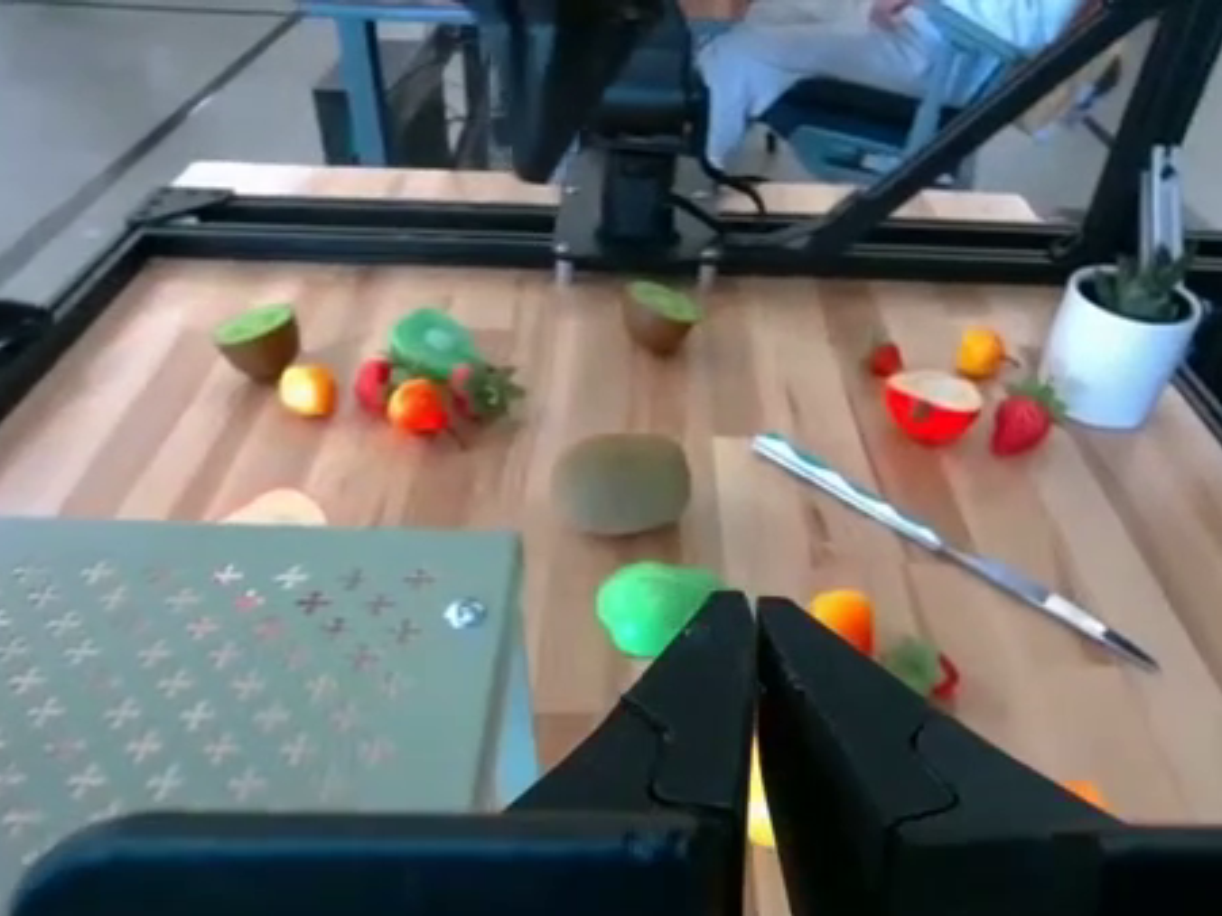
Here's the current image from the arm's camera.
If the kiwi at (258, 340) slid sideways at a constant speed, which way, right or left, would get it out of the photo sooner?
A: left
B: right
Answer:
A: left
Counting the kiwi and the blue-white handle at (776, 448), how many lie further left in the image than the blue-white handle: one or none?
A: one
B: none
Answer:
A: one
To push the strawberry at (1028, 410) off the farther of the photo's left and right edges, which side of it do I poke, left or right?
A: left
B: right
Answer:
B: right
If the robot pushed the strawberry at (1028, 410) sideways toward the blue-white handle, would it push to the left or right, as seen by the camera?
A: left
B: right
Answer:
A: left
